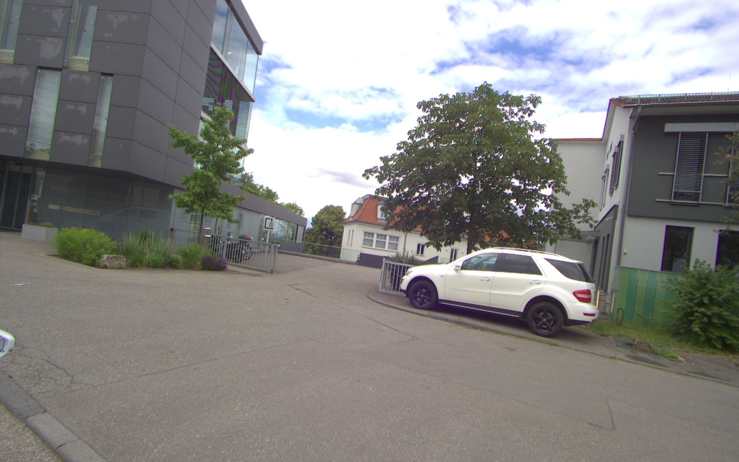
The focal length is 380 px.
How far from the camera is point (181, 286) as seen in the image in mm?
8351

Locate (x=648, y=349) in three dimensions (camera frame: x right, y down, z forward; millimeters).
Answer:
(5962, 2226, 8172)

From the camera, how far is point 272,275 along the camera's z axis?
14.1 meters

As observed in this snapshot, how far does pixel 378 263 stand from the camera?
28986mm

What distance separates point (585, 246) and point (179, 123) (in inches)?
886

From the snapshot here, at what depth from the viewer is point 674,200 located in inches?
535

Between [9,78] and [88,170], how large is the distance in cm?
387

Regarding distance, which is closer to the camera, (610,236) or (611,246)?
(611,246)

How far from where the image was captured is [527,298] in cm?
842

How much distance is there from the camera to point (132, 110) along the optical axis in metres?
13.1

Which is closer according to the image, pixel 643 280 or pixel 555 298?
pixel 555 298

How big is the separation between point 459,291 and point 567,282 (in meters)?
2.35

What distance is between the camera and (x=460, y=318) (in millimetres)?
8654

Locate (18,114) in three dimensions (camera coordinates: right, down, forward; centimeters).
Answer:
(-1258, -434, 1354)

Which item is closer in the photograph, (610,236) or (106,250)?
(106,250)

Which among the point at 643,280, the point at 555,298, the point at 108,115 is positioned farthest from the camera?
the point at 108,115

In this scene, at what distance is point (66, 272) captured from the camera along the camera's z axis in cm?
816

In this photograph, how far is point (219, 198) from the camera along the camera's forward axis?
12784mm

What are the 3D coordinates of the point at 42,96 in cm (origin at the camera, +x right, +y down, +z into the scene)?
(-1182, -502, 1366)

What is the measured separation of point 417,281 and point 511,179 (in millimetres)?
5317

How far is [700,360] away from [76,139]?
746 inches

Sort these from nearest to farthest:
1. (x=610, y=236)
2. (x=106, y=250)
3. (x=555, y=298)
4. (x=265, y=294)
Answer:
(x=555, y=298)
(x=265, y=294)
(x=106, y=250)
(x=610, y=236)

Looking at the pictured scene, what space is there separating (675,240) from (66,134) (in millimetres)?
25379
